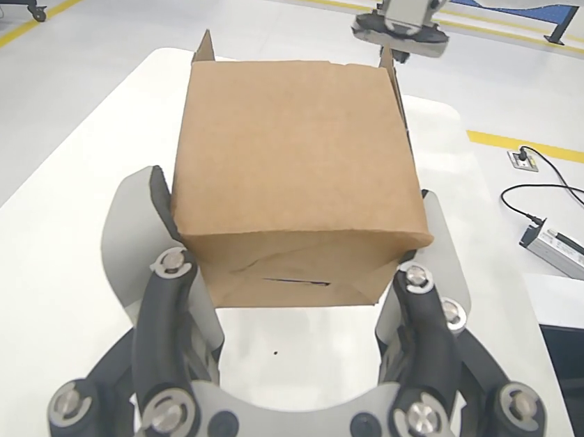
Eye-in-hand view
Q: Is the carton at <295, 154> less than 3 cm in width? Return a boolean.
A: False
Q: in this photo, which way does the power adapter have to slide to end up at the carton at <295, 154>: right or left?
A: left
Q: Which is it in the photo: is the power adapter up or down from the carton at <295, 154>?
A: down
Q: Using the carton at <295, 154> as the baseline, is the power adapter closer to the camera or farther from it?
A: farther
